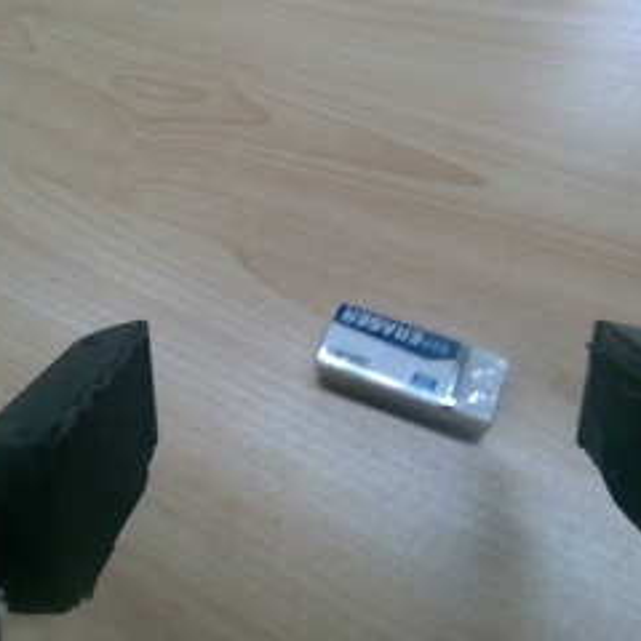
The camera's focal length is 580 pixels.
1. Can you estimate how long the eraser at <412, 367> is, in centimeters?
4 cm
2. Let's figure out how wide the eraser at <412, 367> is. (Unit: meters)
0.02 m
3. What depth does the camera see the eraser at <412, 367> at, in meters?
0.14 m
